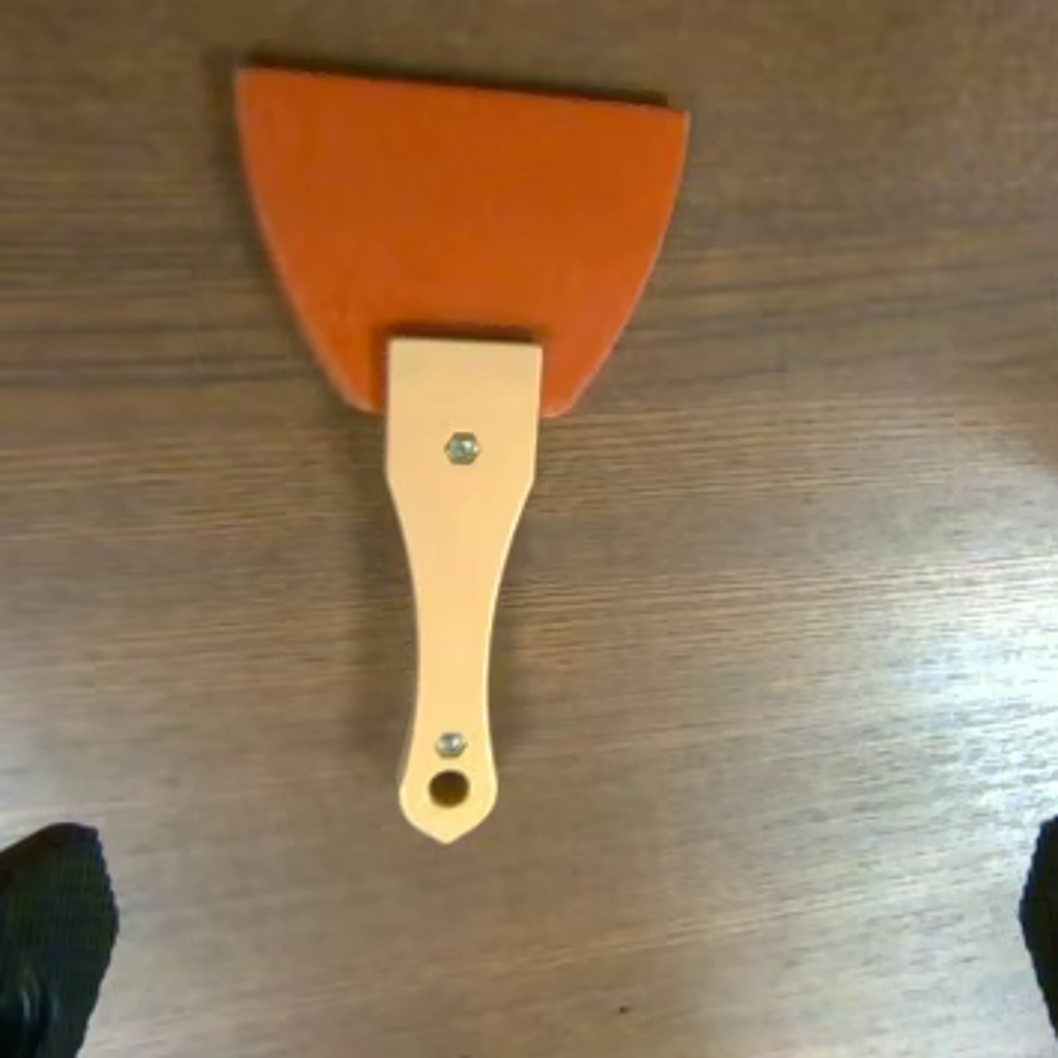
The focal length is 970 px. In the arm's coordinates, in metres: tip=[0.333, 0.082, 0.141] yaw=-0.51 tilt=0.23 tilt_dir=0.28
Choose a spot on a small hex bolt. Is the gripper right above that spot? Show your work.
Small hex bolt: pixel (463, 448)
Spot straight below the gripper: (475, 509)
Gap right in the picture ≈ -0.002 m
Gap up in the picture ≈ 0.015 m
Picture right, in the arm's axes = (cos(yaw), sin(yaw)) = (cos(-0.51), sin(-0.51)) = (0.873, -0.488)
Picture up, in the arm's axes = (-sin(yaw), cos(yaw)) = (0.488, 0.873)
Move = gap right × picture right + gap up × picture up = -0.002 × (0.873, -0.488) + 0.015 × (0.488, 0.873) = (0.006, 0.014) m
Goal = tip + move = (0.333, 0.082) + (0.006, 0.014) = (0.339, 0.096) m
Length of the move = √(0.006² + 0.014²) = 0.015 m
Lined up (within 0.02 m)? 0.015 < 0.02, so yes
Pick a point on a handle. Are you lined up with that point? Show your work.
Handle: pixel (463, 382)
Spot straight below the gripper: (475, 509)
Gap right in the picture ≈ -0.003 m
Gap up in the picture ≈ 0.029 m
Picture right, in the arm's axes = (cos(yaw), sin(yaw)) = (cos(-0.51), sin(-0.51)) = (0.873, -0.488)
Picture up, in the arm's axes = (-sin(yaw), cos(yaw)) = (0.488, 0.873)
Move = gap right × picture right + gap up × picture up = -0.003 × (0.873, -0.488) + 0.029 × (0.488, 0.873) = (0.012, 0.027) m
Goal = tip + move = (0.333, 0.082) + (0.012, 0.027) = (0.345, 0.109) m
Length of the move = √(0.012² + 0.027²) = 0.030 m
Lined up (within 0.02 m)? 0.030 ≥ 0.02, so no
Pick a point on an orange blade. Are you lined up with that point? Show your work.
Orange blade: pixel (463, 204)
Spot straight below the gripper: (475, 509)
Gap right in the picture ≈ -0.001 m
Gap up in the picture ≈ 0.067 m
Picture right, in the arm's axes = (cos(yaw), sin(yaw)) = (cos(-0.51), sin(-0.51)) = (0.873, -0.488)
Picture up, in the arm's axes = (-sin(yaw), cos(yaw)) = (0.488, 0.873)
Move = gap right × picture right + gap up × picture up = -0.001 × (0.873, -0.488) + 0.067 × (0.488, 0.873) = (0.032, 0.059) m
Goal = tip + move = (0.333, 0.082) + (0.032, 0.059) = (0.365, 0.141) m
Length of the move = √(0.032² + 0.059²) = 0.067 m
Lined up (within 0.02 m)? 0.067 ≥ 0.02, so no
